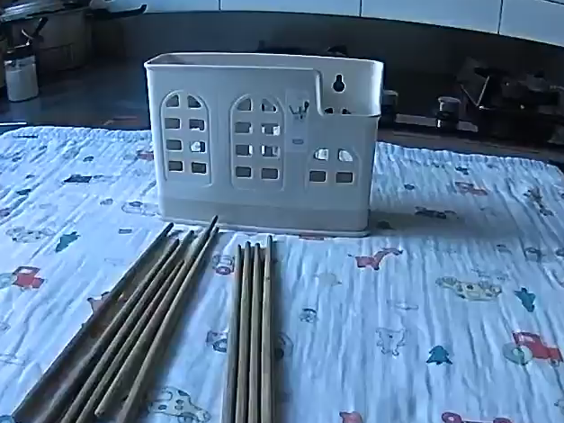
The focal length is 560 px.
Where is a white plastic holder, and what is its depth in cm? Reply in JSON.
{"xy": [262, 140], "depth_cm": 43.8}
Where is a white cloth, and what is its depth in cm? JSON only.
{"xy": [487, 311], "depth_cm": 37.9}
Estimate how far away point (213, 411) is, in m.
0.298
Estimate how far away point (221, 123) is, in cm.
43.7
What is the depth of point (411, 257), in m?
0.437
